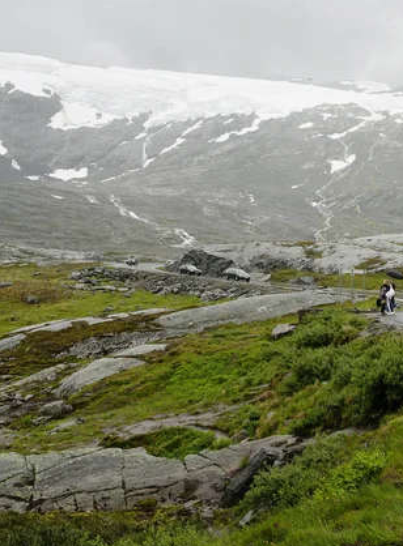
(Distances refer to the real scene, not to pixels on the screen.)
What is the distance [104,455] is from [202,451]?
4486mm

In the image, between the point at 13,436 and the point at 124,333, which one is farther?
the point at 124,333

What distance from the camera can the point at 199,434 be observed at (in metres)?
25.5

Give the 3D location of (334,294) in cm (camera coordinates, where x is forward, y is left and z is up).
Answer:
(6138, -1599, -271)

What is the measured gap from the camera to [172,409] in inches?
1273

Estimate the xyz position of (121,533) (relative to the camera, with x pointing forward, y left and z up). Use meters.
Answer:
(15.22, 2.45, -7.97)

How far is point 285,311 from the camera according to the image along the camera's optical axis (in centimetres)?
5698

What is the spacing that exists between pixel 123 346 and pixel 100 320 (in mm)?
11676

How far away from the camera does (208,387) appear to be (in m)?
34.6

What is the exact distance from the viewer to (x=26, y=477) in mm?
22114

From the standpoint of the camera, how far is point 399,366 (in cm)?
1809

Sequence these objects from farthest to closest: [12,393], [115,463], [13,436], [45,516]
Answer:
1. [12,393]
2. [13,436]
3. [115,463]
4. [45,516]

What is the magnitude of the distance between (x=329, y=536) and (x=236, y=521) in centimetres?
637

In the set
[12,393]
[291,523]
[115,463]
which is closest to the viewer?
[291,523]

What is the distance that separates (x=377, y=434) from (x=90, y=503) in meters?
11.7

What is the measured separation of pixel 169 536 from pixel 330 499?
4.54 metres

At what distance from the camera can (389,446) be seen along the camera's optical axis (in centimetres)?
1394

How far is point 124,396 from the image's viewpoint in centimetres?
3705

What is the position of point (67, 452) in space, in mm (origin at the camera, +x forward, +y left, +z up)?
(24097, 6379, -8598)

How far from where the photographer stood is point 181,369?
39.5 meters

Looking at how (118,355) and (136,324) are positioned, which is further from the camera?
(136,324)

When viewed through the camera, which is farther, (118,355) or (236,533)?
(118,355)

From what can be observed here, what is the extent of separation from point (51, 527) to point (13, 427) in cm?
2292
